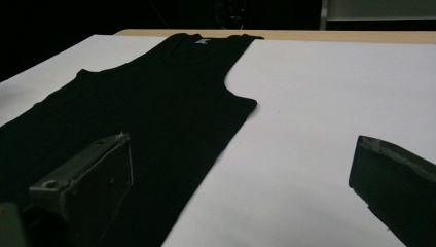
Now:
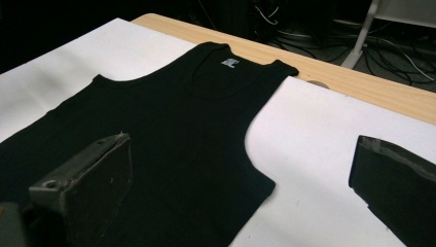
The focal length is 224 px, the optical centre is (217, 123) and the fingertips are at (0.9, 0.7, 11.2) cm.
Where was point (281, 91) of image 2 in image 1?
[250, 49]
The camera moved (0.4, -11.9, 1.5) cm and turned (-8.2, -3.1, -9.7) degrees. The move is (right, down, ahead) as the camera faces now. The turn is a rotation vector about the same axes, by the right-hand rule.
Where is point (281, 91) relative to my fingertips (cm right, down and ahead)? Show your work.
In image 1: (250, 49)
Lens distortion: small
Corrected for the turn = (250, 49) rotated by (8.2, 3.1, 9.7) degrees = (281, 19)
Shift in y = 19 - 91 = -72 px
Pixels from centre = 19 - 123 = -104 px
Depth = (focal length · move down - pixels from centre · move ahead) / shift = (224 · (-11.9) - (-104) · 1.5) / (-72) = (-2665.6 - (-156)) / (-72) = -2509.6 / (-72) = 34.9 cm
Right of the camera = (x - centre x) · depth / focal length = (281 - 217) · 34.9 / 224 = 10.0 cm
Down from the camera = (y - centre y) · depth / focal length = (91 - 123) · 34.9 / 224 = -5.0 cm
Offset = (right, down, depth) - fingertips = (10.0, -5.0, 34.9) - (0.9, 0.7, 11.2) = (9.1, -5.7, 23.7) cm
Between the fingers? no
